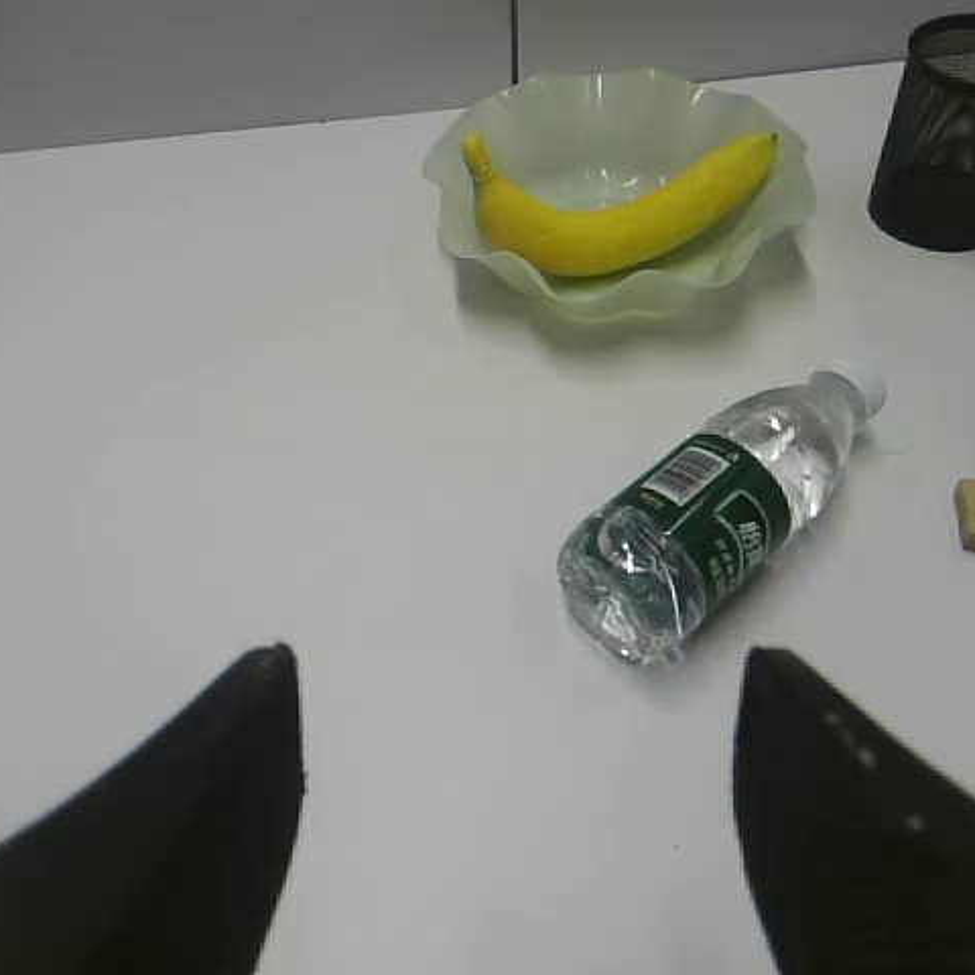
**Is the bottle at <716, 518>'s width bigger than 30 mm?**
yes

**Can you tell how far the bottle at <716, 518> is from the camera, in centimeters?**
37.6 cm

